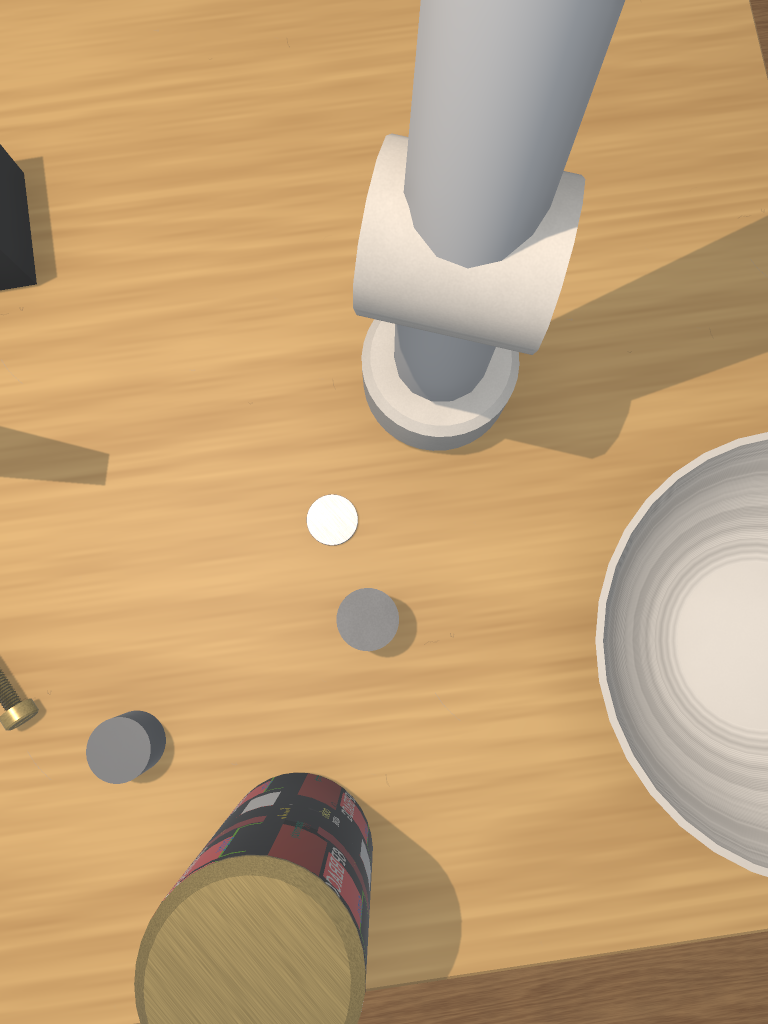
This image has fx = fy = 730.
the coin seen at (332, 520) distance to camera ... 343 mm
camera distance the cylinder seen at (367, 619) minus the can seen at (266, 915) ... 104 mm
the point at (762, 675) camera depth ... 330 mm
